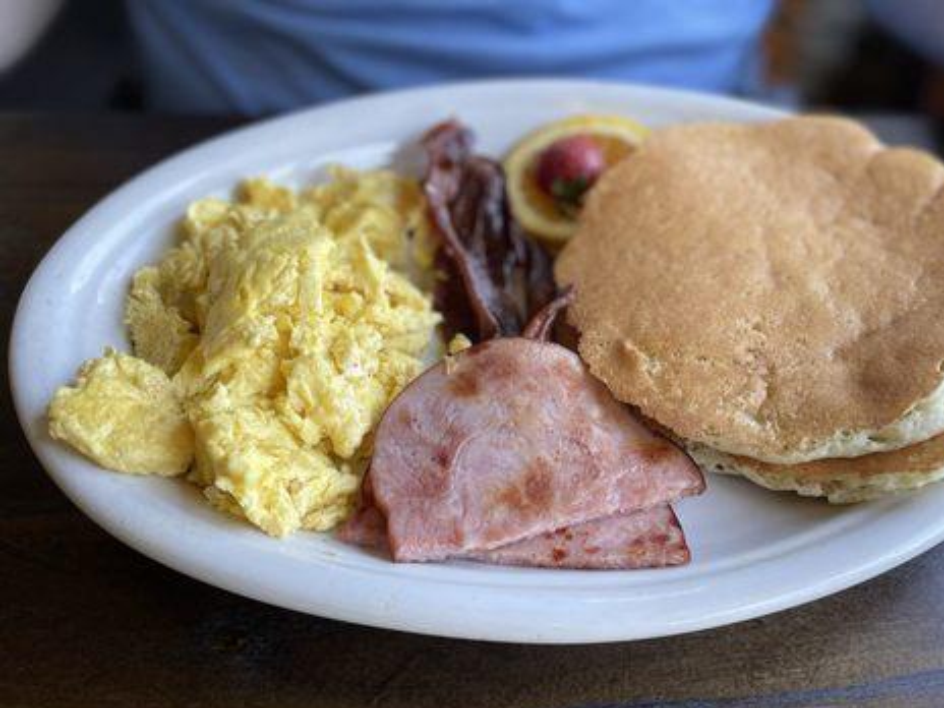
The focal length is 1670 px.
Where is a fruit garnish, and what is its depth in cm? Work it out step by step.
Position in the image: (564, 169)
Edge pixels: (517, 218), (621, 116)
Size in pixels = √((621 - 517)² + (218 - 116)²) = 146 px
True size ≈ 5.0 cm
Distance from the camera = focal length · true size / size in pixels = 1670 · 5.0 / 146 = 57.2 cm
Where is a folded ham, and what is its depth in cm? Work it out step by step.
Position in the image: (519, 466)
Edge pixels: (373, 454), (702, 483)
Size in pixels = √((702 - 373)² + (483 - 454)²) = 330 px
True size ≈ 9.0 cm
Distance from the camera = focal length · true size / size in pixels = 1670 · 9.0 / 330 = 45.5 cm
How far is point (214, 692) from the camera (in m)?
0.43
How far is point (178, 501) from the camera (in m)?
0.44
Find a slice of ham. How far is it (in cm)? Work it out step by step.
Position in the image: (560, 546)
Edge pixels: (340, 534), (686, 546)
Size in pixels = √((686 - 340)² + (546 - 534)²) = 346 px
True size ≈ 9.3 cm
Distance from the camera = focal length · true size / size in pixels = 1670 · 9.3 / 346 = 44.9 cm
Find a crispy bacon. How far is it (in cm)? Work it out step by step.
Position in the image: (481, 241)
Edge pixels: (442, 123), (511, 334)
Size in pixels = √((511 - 442)² + (334 - 123)²) = 222 px
True size ≈ 7.3 cm
Distance from the camera = focal length · true size / size in pixels = 1670 · 7.3 / 222 = 54.9 cm
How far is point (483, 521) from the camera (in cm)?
44.4
